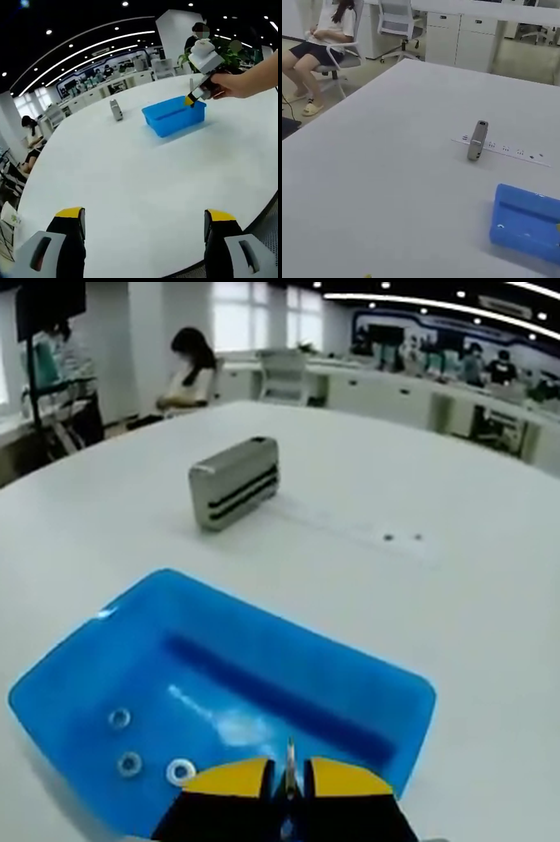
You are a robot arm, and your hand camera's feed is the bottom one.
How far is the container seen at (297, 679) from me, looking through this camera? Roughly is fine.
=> 0.17 m
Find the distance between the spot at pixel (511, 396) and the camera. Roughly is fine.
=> 3.25 m
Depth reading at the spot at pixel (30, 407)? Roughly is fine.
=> 1.59 m
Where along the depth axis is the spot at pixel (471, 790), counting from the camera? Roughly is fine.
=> 0.13 m
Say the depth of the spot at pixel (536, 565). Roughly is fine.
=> 0.30 m
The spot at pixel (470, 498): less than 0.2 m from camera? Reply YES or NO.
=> NO
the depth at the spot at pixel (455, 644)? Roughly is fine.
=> 0.22 m
